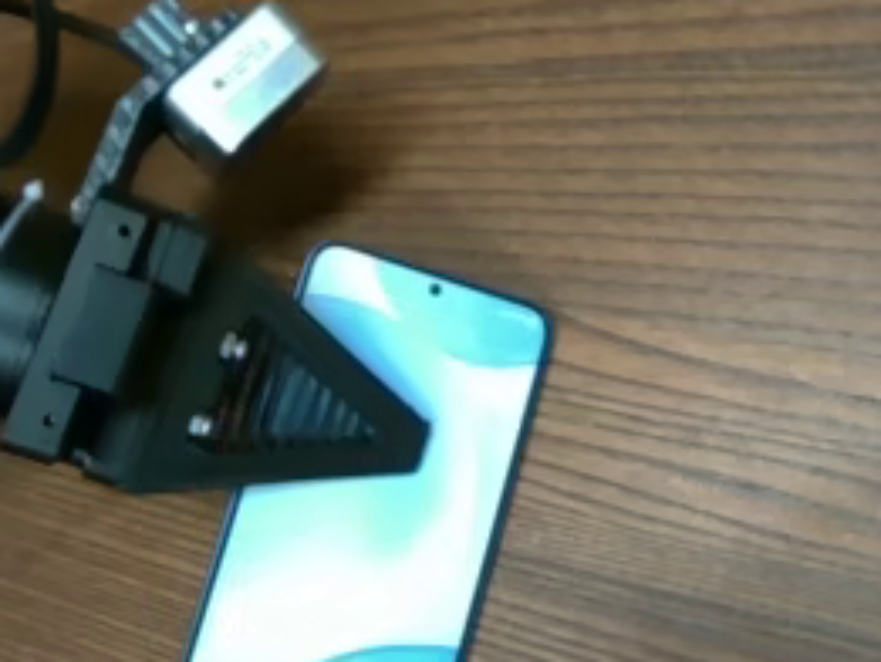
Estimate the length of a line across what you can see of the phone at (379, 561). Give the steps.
Physical size ≈ 7.6 cm
Opposite edges: (226, 516), (481, 592)
Size in pixels = √((481 - 226)² + (592 - 516)²) = 266 px
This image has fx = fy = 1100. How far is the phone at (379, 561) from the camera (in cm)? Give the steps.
Depth = focal length × physical size / size in pixels = 1100 × 7.6 / 266 = 31.4 cm
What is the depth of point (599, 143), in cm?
33.8
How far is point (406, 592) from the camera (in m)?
0.310
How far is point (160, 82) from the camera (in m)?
0.284
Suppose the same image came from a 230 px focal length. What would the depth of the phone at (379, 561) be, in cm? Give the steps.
Depth = focal length × physical size / size in pixels = 230 × 7.6 / 266 = 6.6 cm
